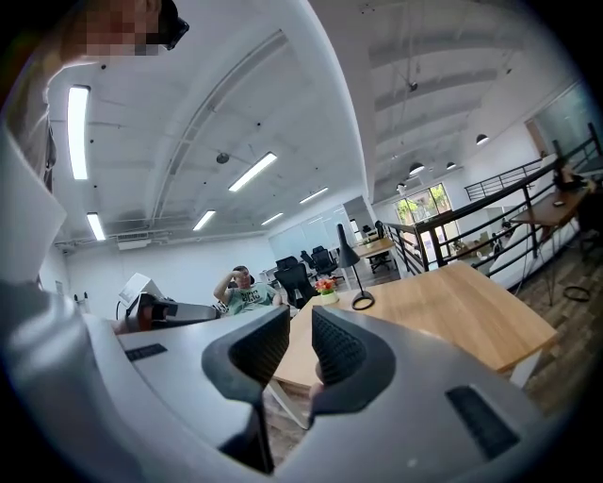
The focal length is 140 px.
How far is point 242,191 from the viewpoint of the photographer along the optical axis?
425.8cm

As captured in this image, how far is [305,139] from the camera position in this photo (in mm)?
3027

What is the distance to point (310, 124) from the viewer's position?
2607 millimetres

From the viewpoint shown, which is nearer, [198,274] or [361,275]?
[361,275]

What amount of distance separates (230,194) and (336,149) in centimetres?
359.5

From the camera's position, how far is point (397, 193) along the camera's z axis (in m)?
5.187

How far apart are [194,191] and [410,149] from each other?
703.2 cm

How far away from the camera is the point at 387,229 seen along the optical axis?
354.7 cm

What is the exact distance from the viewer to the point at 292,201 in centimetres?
625.8

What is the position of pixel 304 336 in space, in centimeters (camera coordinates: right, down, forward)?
(1.1, 54.1, 69.1)

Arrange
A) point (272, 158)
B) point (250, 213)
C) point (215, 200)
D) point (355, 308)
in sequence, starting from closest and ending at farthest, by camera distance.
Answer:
point (355, 308)
point (272, 158)
point (215, 200)
point (250, 213)

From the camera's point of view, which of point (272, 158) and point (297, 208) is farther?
point (297, 208)

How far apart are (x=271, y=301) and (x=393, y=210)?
5908mm

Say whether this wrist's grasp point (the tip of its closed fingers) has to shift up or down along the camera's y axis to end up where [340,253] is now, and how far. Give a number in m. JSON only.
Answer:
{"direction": "down", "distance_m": 0.039}

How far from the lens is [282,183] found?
4.777 meters

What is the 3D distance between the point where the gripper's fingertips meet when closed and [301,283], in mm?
2125

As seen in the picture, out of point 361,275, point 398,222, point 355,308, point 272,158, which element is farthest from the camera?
point 398,222

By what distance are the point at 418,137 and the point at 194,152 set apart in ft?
19.926

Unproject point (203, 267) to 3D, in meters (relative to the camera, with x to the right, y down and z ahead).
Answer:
(-3.501, 1.033, 4.372)

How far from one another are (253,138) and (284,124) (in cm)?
67.3

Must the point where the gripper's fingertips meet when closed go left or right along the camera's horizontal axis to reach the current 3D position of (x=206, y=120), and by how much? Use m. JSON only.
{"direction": "left", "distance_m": 1.412}

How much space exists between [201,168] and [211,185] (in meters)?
0.764

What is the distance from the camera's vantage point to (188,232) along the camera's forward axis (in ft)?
13.259

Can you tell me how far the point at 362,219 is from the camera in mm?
5461

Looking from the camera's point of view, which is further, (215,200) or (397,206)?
(397,206)

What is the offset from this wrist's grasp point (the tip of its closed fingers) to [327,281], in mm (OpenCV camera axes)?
(182, 257, 874)

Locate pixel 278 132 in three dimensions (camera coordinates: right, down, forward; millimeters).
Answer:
(-517, -2235, 2568)
